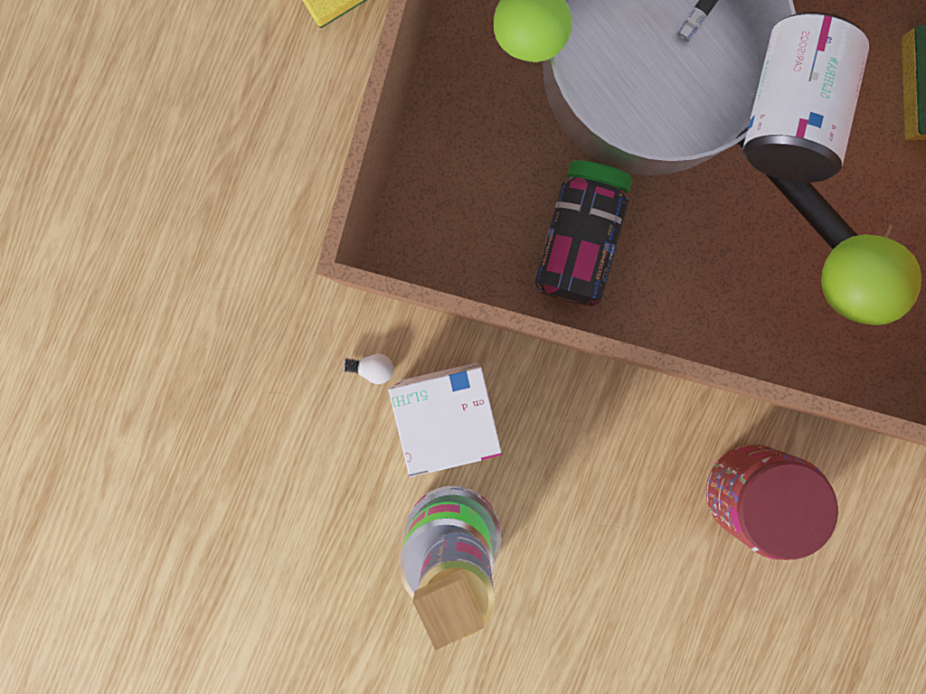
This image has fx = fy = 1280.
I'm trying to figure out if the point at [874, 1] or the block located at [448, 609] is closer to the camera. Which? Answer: the block located at [448, 609]
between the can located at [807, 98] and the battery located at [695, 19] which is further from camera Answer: the battery
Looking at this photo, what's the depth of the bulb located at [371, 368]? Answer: approx. 1.117m
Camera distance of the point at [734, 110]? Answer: approx. 1.133m
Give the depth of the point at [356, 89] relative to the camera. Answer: approx. 1.140m
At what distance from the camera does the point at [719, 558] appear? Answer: approx. 1.144m
